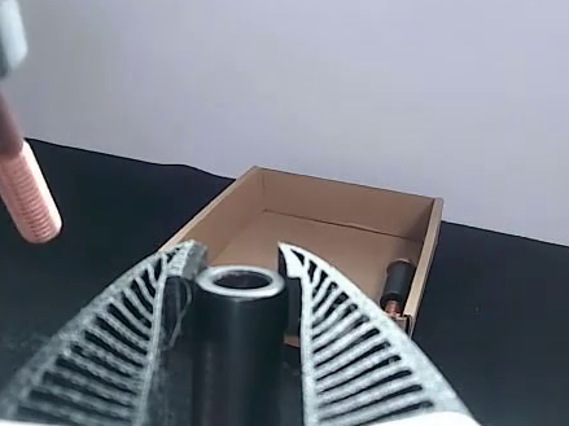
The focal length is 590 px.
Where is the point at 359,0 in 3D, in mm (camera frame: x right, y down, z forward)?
(59, -167, 455)

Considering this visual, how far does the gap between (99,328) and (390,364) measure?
50mm

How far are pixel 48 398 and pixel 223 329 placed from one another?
0.04m

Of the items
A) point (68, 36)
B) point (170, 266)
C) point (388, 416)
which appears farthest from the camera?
point (68, 36)

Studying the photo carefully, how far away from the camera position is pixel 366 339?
105 mm

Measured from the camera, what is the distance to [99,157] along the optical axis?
66.6cm

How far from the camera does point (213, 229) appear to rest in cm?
45.1

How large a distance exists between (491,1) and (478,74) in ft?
0.17

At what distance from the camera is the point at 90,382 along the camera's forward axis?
9.3cm

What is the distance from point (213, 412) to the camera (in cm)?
12.0

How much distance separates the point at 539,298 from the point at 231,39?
32.1 cm

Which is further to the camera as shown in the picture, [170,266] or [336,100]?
[336,100]

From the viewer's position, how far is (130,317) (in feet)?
0.34

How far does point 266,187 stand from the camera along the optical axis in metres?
0.51

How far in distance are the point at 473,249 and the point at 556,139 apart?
0.356 ft

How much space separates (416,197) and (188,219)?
0.20m

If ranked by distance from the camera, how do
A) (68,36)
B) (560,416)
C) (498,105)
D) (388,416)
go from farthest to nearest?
(68,36) → (498,105) → (560,416) → (388,416)

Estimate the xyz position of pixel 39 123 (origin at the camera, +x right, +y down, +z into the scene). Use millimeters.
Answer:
(-274, -100, 640)

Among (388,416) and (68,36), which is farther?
(68,36)

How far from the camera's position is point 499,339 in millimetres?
388

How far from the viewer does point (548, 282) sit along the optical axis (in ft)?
1.48

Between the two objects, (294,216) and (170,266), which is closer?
(170,266)

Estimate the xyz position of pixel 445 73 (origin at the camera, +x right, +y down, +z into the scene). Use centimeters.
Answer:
(12.4, -10.8, 45.4)
